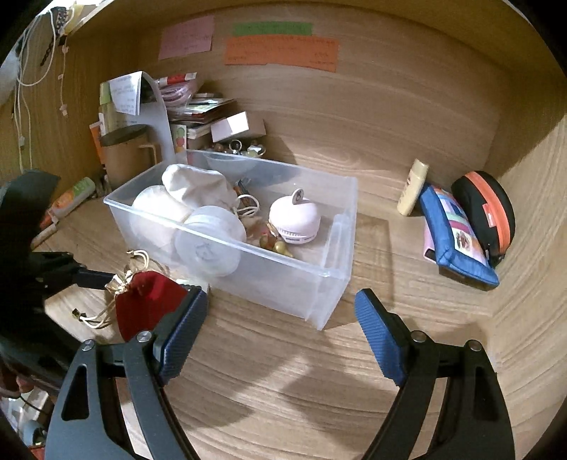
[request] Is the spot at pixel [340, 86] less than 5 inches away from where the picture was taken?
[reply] Nope
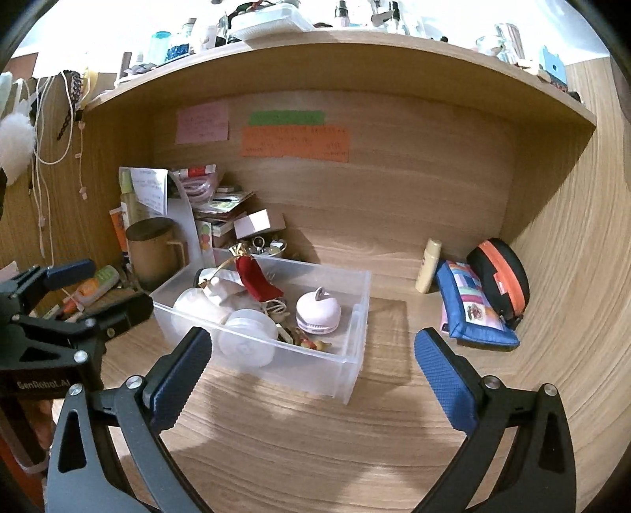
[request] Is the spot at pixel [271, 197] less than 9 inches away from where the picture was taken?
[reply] Nope
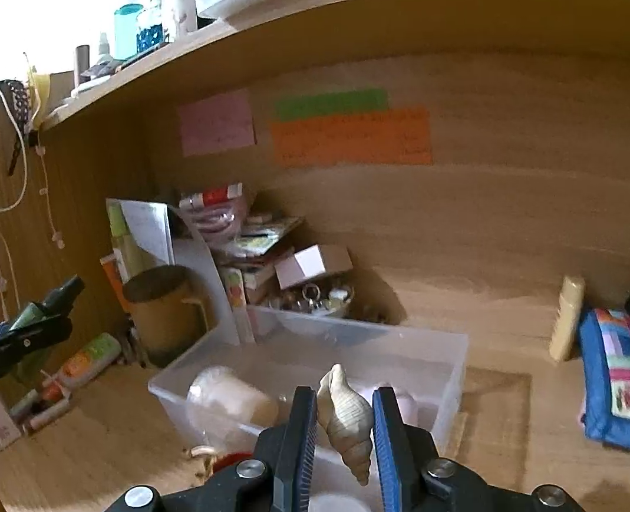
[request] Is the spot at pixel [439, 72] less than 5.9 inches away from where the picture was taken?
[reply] Nope
